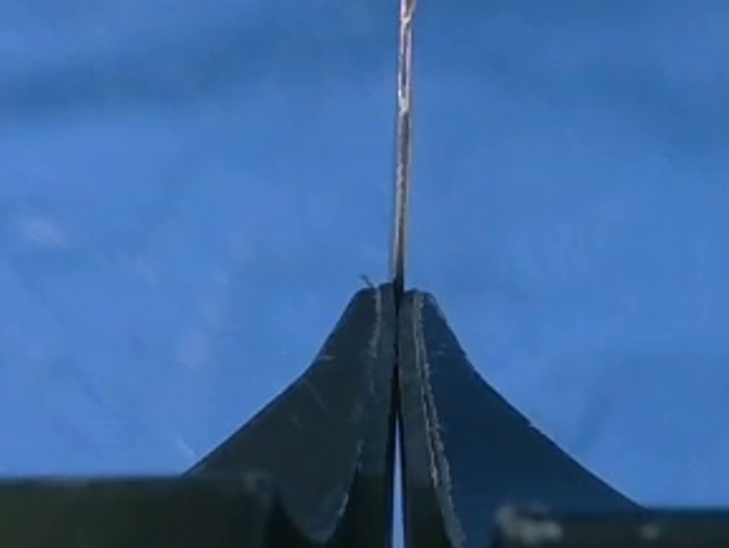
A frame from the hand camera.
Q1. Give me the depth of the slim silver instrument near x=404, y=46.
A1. Roughly 228 millimetres.

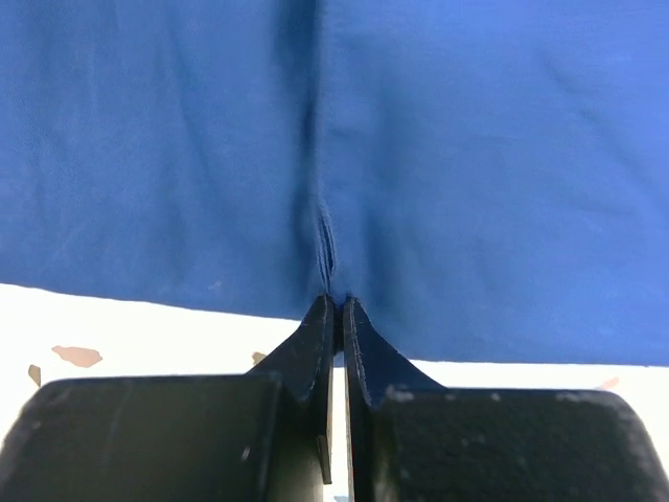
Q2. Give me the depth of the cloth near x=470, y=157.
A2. Roughly 157 millimetres.

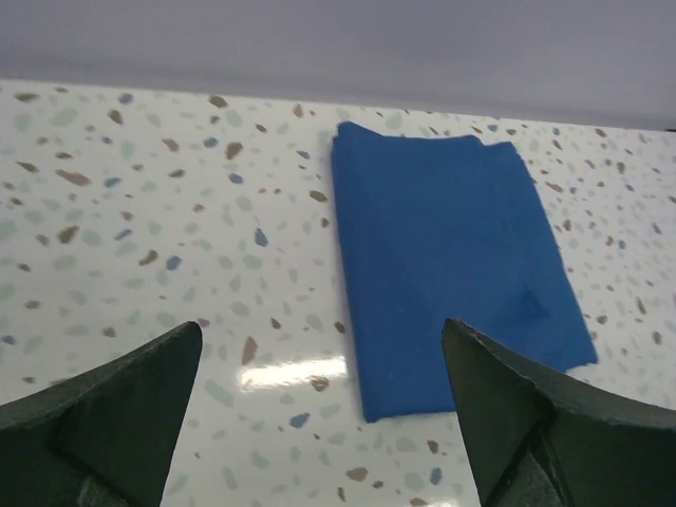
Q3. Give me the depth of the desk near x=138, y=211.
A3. Roughly 402 millimetres.

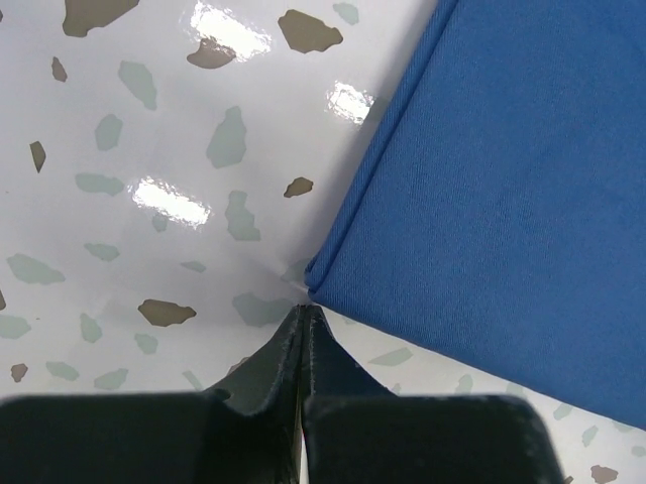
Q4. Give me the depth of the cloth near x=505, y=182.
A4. Roughly 138 millimetres.

